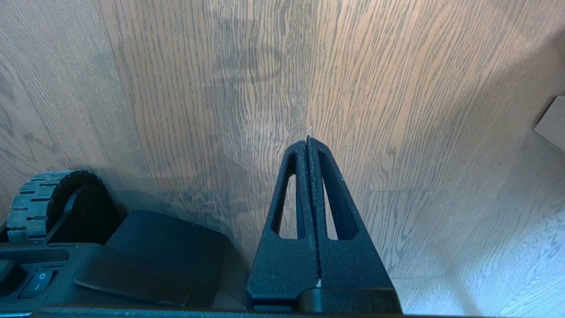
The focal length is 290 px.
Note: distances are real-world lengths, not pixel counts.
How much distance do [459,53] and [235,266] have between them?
50.1 cm

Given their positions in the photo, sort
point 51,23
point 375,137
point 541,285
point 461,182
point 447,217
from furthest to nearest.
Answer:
1. point 541,285
2. point 447,217
3. point 461,182
4. point 375,137
5. point 51,23

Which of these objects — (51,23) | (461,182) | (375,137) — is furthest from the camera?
(461,182)

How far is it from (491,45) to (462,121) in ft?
0.374

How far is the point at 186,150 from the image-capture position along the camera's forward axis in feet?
1.476

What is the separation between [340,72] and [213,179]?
268mm

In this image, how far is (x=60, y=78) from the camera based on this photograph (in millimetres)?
375

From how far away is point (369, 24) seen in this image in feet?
1.145

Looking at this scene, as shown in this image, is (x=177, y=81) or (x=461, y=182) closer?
(x=177, y=81)

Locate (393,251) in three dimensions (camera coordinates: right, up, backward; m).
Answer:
(0.253, -0.208, -0.631)

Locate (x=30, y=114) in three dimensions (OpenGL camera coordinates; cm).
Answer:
(-35.9, 6.4, -40.3)

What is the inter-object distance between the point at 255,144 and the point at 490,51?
351mm

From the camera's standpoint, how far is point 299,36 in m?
0.355

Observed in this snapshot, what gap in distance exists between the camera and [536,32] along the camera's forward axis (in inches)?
14.20

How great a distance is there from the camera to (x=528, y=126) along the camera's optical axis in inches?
17.48

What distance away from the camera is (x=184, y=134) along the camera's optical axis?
17.01 inches

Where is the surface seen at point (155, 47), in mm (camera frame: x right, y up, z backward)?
(-158, 140, -355)

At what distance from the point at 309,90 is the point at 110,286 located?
1.144 feet

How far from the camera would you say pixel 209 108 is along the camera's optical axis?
16.05 inches

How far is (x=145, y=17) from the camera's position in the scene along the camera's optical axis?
33.5 centimetres

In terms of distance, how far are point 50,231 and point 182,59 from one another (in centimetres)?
28.3

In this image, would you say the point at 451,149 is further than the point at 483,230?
No

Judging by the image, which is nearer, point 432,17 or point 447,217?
point 432,17
